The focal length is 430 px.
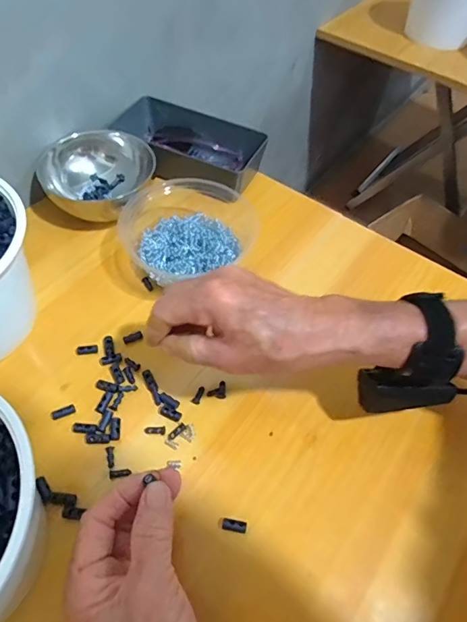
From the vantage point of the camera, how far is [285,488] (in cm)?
34.8

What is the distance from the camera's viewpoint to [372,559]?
1.062 ft

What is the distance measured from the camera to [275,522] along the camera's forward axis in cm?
33.4

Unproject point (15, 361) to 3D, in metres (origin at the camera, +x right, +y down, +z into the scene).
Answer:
(-0.199, 0.046, 0.397)

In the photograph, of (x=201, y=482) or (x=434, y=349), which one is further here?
(x=201, y=482)

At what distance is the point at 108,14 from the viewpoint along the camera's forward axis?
1.576 feet

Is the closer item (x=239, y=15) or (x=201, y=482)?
(x=201, y=482)

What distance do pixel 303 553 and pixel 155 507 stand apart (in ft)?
0.437

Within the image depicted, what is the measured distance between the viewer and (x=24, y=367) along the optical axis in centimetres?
39.4

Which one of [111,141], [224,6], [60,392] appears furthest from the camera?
[224,6]

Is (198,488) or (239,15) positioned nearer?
(198,488)

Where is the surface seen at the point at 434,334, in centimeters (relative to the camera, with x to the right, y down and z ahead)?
(13.5, 1.6, 29.2)

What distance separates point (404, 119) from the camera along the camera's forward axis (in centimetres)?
159.7

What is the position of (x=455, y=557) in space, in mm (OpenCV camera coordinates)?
(168, 186, 327)

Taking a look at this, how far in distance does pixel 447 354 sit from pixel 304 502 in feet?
0.521

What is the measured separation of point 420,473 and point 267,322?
0.196 meters

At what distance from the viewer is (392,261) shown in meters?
0.525

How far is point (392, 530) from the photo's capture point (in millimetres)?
334

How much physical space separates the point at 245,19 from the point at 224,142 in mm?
251

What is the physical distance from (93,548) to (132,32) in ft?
1.751

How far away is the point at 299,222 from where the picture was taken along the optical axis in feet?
1.841

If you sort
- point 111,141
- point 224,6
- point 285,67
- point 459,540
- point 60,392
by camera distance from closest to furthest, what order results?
point 459,540
point 60,392
point 111,141
point 224,6
point 285,67

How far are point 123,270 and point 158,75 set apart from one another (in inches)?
11.23
